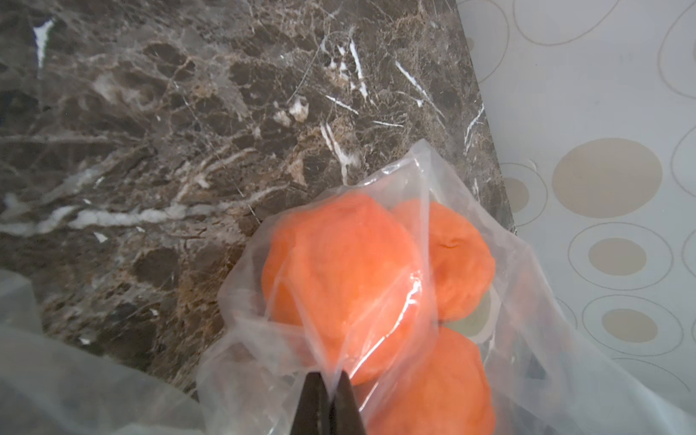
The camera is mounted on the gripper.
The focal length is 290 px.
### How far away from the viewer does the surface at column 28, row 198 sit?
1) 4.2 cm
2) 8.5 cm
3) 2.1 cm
2) 8.5 cm

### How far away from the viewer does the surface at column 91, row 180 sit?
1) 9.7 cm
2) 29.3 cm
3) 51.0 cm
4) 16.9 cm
1) 9.7 cm

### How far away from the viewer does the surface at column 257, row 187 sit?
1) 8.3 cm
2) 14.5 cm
2) 14.5 cm

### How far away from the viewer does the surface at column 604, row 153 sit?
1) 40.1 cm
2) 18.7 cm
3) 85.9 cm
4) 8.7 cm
1) 40.1 cm

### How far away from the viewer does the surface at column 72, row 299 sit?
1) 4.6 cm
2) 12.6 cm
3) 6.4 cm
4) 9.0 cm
4) 9.0 cm

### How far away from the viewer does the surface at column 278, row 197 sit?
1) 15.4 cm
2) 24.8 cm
1) 15.4 cm

